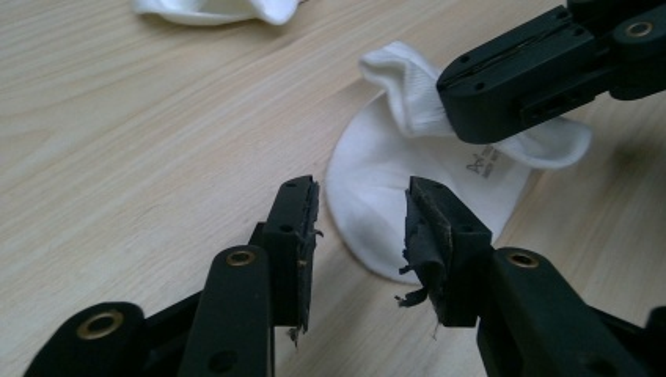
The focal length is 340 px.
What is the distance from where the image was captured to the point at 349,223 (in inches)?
5.24

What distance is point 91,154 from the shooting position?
137 mm

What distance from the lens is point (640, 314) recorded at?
0.127 m

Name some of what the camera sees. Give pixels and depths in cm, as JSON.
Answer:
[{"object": "small white ankle sock", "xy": [377, 186], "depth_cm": 14.4}]

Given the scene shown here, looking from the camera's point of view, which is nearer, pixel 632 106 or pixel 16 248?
pixel 16 248

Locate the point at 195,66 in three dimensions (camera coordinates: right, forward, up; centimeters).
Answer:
(-7.0, 17.2, 6.2)

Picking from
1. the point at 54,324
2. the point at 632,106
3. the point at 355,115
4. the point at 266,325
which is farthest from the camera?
the point at 632,106

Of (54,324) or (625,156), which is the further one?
(625,156)

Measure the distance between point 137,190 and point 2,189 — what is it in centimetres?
4.7

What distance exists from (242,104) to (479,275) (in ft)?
0.430

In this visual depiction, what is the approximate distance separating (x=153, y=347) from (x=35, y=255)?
3.35 inches

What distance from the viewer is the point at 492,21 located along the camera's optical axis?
0.230 metres

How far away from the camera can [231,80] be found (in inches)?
6.66

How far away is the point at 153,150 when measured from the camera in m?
0.142

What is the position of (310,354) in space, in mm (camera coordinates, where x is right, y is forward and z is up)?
(-7, 108, -52)

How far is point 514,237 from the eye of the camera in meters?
0.139

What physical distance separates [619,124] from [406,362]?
0.589 feet

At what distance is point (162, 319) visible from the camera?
64 millimetres
